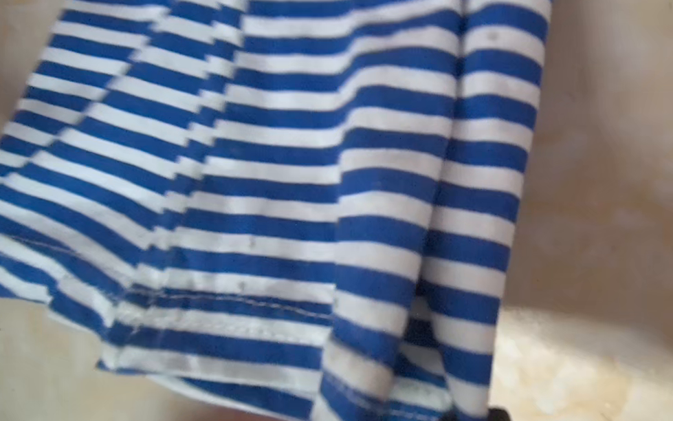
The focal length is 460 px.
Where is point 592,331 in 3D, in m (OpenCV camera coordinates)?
(0.071, 0.032, 0.118)

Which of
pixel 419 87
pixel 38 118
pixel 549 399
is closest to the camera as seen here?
pixel 419 87

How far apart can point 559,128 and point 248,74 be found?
0.086 meters

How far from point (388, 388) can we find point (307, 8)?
89 mm

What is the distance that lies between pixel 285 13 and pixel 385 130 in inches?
1.90

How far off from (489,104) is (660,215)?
0.056 m

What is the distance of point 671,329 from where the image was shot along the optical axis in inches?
4.15

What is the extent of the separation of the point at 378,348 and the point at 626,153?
3.03 inches

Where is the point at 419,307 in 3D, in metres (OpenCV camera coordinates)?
(0.018, 0.019, 0.099)

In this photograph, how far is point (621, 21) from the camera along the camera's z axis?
0.327 ft

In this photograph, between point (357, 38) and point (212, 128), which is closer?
point (357, 38)

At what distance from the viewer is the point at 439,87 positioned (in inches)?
3.88

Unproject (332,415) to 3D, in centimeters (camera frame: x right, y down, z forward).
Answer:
(0.0, 3.8, 9.7)

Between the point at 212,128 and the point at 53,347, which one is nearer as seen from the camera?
the point at 212,128

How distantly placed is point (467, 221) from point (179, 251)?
85mm

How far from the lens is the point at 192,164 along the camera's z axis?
5.74 inches

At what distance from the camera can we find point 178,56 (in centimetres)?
15.5

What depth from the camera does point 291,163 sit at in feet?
0.427

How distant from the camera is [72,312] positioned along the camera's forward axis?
166 mm

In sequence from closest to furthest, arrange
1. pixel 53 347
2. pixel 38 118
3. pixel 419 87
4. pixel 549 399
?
pixel 419 87, pixel 549 399, pixel 38 118, pixel 53 347

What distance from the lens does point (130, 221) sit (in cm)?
16.1

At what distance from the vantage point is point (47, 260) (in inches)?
6.70

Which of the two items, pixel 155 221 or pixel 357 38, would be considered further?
pixel 155 221
